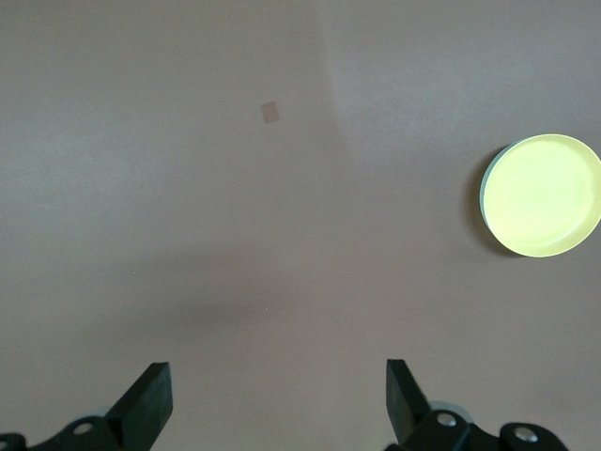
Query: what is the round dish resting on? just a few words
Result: a plain greyish surface
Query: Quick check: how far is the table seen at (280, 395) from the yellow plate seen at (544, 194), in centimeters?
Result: 55.1 cm
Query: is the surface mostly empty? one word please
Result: yes
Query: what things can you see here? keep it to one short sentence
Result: there's a round yellow-green dish, a small brownish square mark, and two black gripper fingers over a plain greyish surface.
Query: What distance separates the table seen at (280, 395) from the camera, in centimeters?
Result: 63.6 cm
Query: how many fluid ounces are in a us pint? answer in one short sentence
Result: there are 16 us fluid ounces in a us pint.
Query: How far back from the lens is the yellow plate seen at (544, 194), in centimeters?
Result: 57.5 cm
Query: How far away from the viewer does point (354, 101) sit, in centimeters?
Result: 55.9 cm
